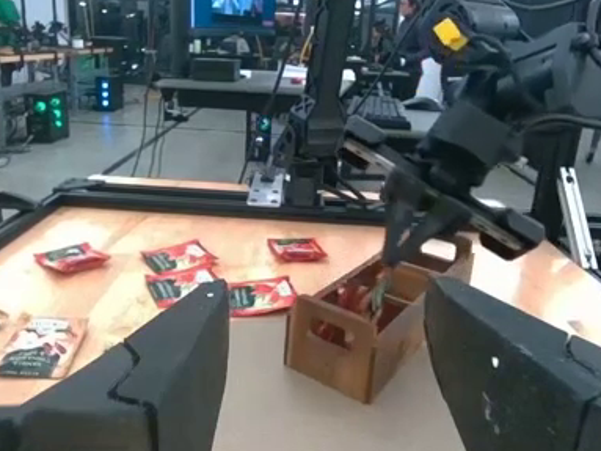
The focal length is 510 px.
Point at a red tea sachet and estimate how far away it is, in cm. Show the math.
Location: (185, 256)
Endpoints: (147, 265), (206, 251)
Size in pixels = sqrt((206 - 147)^2 + (265 - 251)^2) = 61 px
Actual size ≈ 7.3 cm
Depth = focal length * actual size / size in pixels = 510 * 7.3 / 61 = 61.0 cm
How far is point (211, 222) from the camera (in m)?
0.73
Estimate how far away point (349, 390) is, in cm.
39.1
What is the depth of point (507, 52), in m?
0.41
